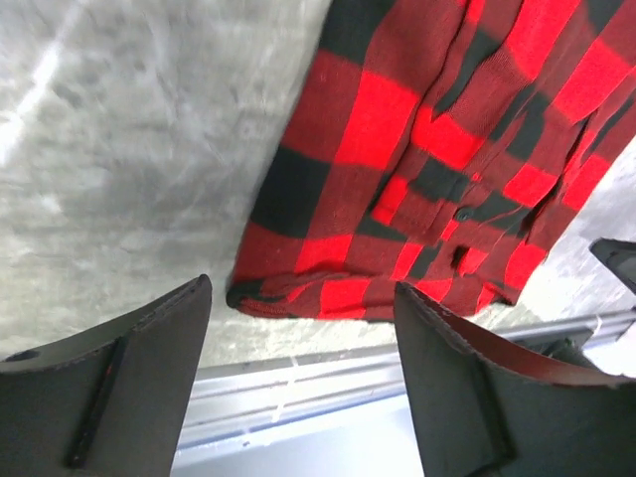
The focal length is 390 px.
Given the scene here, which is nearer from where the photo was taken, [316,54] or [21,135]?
[21,135]

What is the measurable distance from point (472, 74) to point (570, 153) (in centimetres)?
11.7

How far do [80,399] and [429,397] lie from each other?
0.079 m

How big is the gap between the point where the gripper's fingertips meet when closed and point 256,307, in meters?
0.065

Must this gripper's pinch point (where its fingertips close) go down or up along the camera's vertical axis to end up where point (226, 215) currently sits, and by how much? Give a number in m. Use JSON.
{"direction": "up", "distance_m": 0.029}

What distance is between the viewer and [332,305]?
0.232 metres

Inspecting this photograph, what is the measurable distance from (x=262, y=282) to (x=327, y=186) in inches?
2.20

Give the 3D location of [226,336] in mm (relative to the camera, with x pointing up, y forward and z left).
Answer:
(-55, 223, 52)

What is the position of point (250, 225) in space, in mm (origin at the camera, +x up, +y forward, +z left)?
(7, 180, 30)

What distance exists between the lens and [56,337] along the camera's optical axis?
0.173 m

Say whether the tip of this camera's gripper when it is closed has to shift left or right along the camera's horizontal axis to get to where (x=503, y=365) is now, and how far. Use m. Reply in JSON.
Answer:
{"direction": "right", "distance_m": 0.041}

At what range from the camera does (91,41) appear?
0.386ft

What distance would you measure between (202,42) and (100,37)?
0.101ft

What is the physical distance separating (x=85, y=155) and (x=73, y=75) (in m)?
0.027

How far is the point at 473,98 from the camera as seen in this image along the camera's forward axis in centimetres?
18.1

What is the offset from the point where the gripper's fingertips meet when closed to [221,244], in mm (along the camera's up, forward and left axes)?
(16, 35, 39)

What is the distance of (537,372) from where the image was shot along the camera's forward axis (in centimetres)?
6.6

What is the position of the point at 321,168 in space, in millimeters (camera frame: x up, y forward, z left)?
(32, 172, -2)

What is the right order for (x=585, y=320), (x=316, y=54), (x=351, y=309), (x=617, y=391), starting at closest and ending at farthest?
(x=617, y=391)
(x=316, y=54)
(x=351, y=309)
(x=585, y=320)

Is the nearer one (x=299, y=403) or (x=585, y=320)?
(x=299, y=403)

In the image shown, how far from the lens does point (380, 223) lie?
21.2 cm

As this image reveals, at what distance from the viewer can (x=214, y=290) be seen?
19.9 centimetres

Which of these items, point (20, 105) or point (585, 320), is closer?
point (20, 105)

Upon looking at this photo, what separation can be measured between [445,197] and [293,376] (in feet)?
0.548

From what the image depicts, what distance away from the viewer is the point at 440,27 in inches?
6.25

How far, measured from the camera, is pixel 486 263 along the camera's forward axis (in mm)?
291

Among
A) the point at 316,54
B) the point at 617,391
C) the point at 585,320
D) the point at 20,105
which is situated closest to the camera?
the point at 617,391
